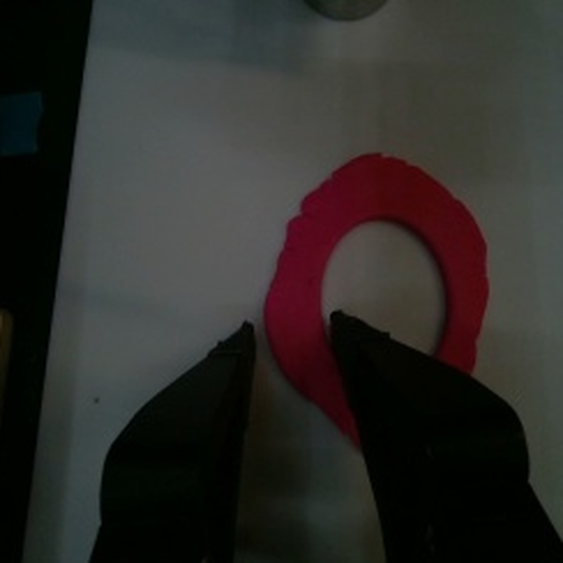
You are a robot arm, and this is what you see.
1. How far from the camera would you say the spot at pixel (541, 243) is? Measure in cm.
Approximately 16.4 cm.
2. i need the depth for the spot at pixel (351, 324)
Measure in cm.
Estimated at 13.3 cm.
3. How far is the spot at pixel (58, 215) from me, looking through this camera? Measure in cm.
It's 16.8 cm away.
